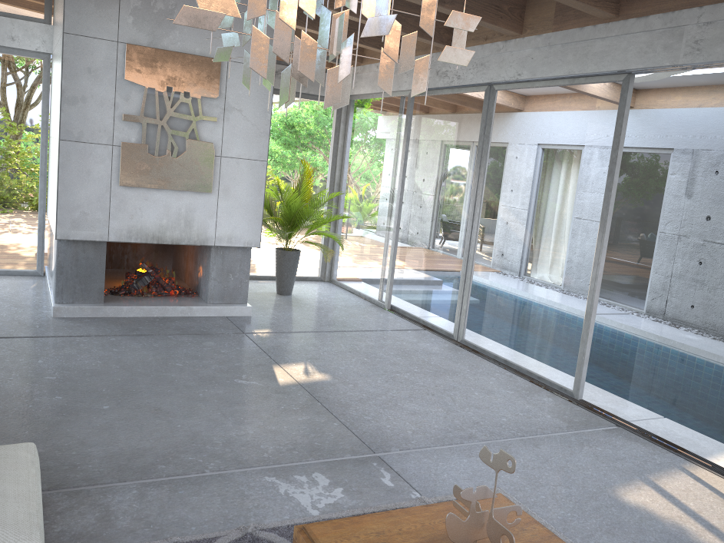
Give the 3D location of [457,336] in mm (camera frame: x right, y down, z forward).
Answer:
(1049, 713, 7431)

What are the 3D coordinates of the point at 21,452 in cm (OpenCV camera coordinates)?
(-160, 85, 322)

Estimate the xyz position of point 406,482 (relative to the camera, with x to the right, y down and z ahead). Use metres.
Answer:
(0.26, 1.23, 3.97)

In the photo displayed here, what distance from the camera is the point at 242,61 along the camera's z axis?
276 inches

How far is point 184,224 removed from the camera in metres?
7.07

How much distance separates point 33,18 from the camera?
7946 mm

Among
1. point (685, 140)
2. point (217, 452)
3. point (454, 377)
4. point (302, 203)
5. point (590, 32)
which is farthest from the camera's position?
point (685, 140)

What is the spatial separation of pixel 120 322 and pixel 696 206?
7.70 meters

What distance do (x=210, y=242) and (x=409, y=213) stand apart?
99.1 inches

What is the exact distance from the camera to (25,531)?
2601 mm

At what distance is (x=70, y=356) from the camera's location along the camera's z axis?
18.3 feet

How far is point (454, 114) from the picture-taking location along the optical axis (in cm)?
759

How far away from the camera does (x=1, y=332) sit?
19.7ft

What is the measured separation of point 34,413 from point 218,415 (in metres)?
1.15

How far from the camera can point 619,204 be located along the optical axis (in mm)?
10783

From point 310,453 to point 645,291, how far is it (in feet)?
25.2

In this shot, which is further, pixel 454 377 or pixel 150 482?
pixel 454 377

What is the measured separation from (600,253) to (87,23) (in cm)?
506

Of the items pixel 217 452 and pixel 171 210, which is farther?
pixel 171 210

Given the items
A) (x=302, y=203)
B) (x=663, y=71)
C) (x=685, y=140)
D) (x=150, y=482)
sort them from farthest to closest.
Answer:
(x=685, y=140), (x=302, y=203), (x=663, y=71), (x=150, y=482)

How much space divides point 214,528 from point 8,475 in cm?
95

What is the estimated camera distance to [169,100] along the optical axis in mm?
6743

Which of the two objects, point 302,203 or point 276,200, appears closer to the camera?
point 302,203
